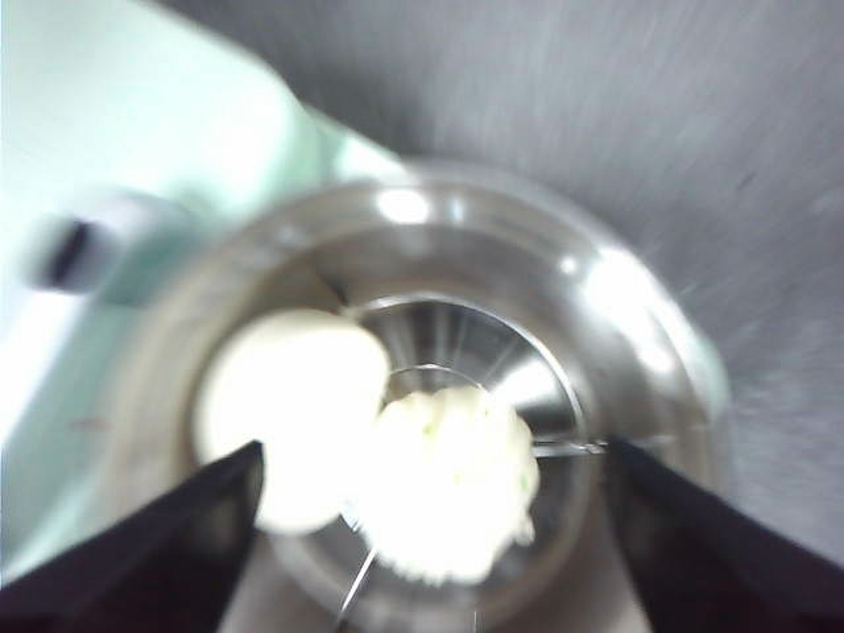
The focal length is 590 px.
Question: If the aim is to nudge the ridged bun at (455, 480) so it ends up further from the smooth bun at (296, 408), should the gripper contact the ridged bun at (455, 480) on its left or right side from the camera's perspective?
Answer: left

Question: Of the ridged bun at (455, 480) and the smooth bun at (296, 408), how many sit further left in the photo than the smooth bun at (296, 408): one or none?
Answer: none

